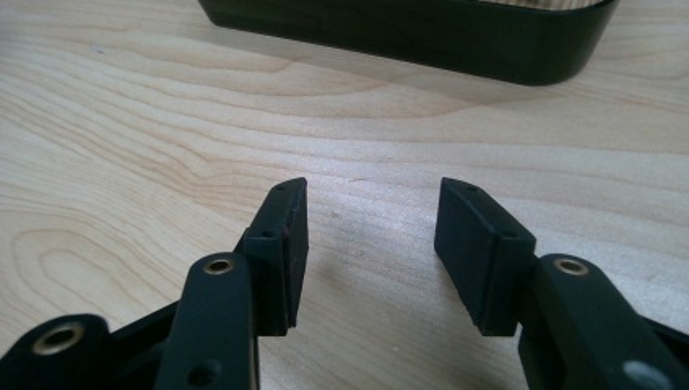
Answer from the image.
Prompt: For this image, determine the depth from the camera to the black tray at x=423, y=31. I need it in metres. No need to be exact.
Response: 0.13 metres

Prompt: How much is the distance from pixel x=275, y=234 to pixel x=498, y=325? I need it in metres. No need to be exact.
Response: 0.05 metres

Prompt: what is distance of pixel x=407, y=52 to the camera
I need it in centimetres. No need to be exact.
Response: 15 centimetres

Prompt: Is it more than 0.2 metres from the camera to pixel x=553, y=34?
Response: no

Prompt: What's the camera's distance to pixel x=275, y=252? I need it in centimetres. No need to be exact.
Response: 7 centimetres

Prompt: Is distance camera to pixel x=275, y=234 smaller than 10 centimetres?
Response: yes

